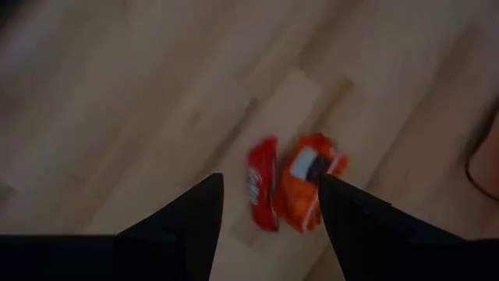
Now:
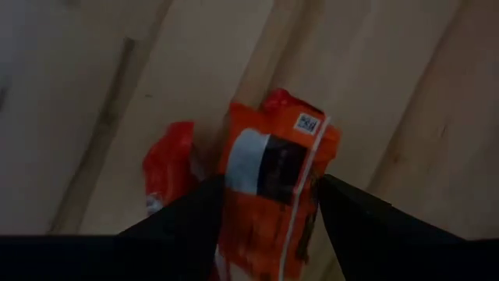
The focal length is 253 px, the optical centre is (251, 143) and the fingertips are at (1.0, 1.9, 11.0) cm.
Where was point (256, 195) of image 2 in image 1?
[304, 178]
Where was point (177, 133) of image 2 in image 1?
[269, 143]
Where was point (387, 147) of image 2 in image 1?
[371, 177]
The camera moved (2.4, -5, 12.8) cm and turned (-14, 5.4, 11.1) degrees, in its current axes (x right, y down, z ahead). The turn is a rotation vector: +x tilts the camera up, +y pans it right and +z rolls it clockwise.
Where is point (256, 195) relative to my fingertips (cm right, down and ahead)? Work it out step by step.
Match in image 1: (304, 178)
Lens distortion: small
Without the rotation = (304, 178) rotated by (14, -5.4, -11.1) degrees = (279, 108)
Shift in y = 108 − 195 = -87 px
Pixels from centre = 108 − 143 = -35 px
Depth = (focal length × move down − pixels from centre × move ahead) / shift = (253 × (-5) − (-35) × 12.8) / (-87) = (-1265 − (-448)) / (-87) = -817 / (-87) = 9.4 cm
Right of the camera = (x − centre x) × depth / focal length = (256 − 251) × 9.4 / 253 = 0.2 cm
Down from the camera = (y − centre y) × depth / focal length = (195 − 143) × 9.4 / 253 = 1.9 cm
From the fingertips = (right, down, depth) − fingertips = (0.2, 1.9, 9.4) − (1.0, 1.9, 11.0) = (-0.8, 0.0, -1.6) cm
Between the fingers? yes
